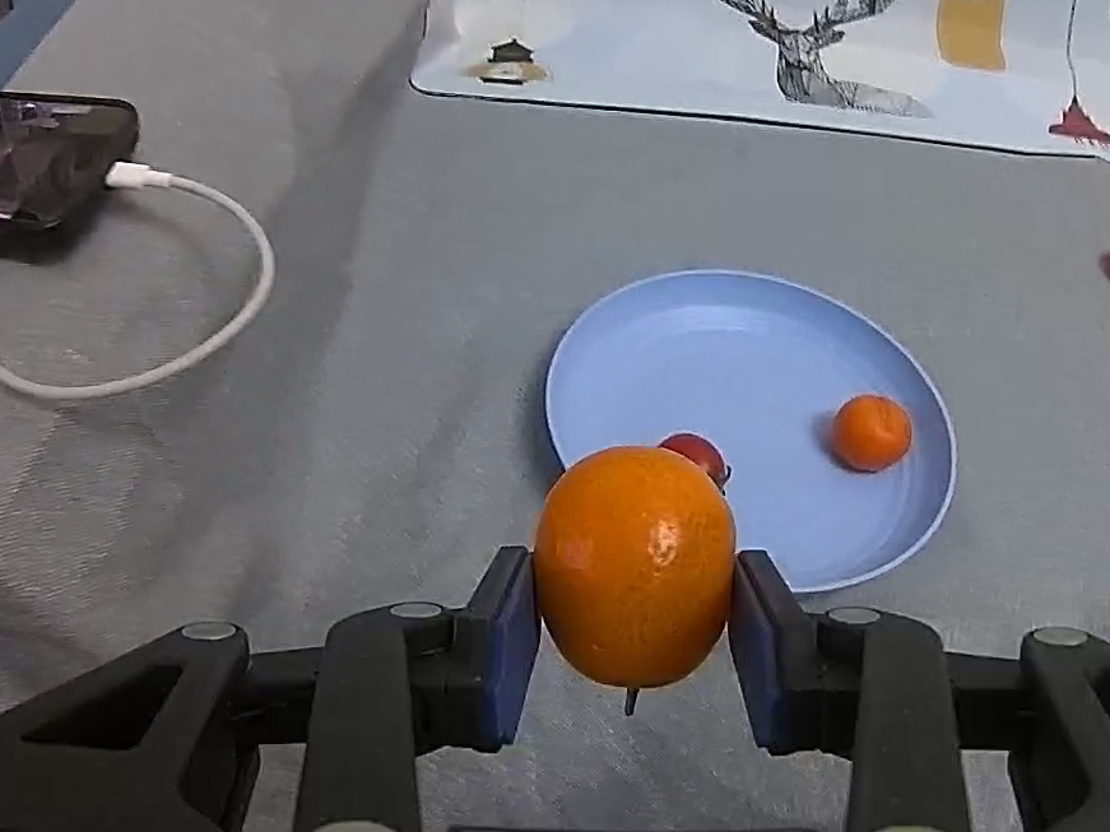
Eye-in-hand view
The light blue plate located at (x=747, y=361) is the target; the vertical direction the oval orange fruit located at (x=635, y=551) needs to travel in the image is up.
Judged by distance to the camera, the oval orange fruit located at (x=635, y=551) versus the light blue plate located at (x=747, y=361) is closer.
To be horizontally centred in the photo, the light blue plate located at (x=747, y=361) would need to move left.
